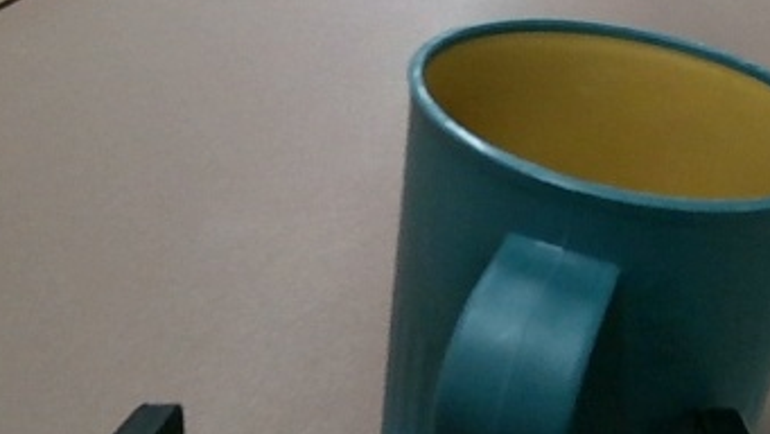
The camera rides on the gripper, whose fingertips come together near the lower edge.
(1) Tell me how to nudge the arm so it's aiming right at the cup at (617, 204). Spell it out.
Solution: one inch right, two inches up
(2) Distance of the cup from the lens? Spell it out.
Solution: five inches
